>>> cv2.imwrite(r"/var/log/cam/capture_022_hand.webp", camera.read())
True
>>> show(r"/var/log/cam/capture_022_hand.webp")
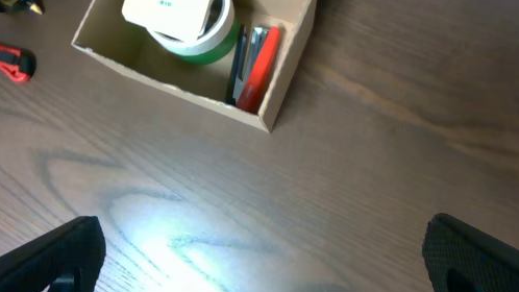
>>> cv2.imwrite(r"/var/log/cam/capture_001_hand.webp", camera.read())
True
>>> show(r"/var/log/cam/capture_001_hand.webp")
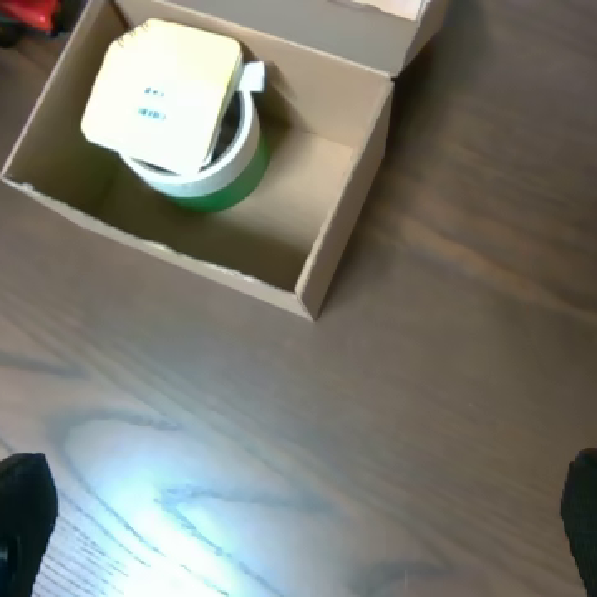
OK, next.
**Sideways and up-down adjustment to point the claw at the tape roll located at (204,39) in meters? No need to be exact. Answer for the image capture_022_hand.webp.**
0.06 m left, then 0.01 m up

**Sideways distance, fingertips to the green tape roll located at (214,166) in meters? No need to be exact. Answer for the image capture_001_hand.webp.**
0.06 m left

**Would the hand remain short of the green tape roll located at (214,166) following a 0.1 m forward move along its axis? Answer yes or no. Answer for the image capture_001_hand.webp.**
yes

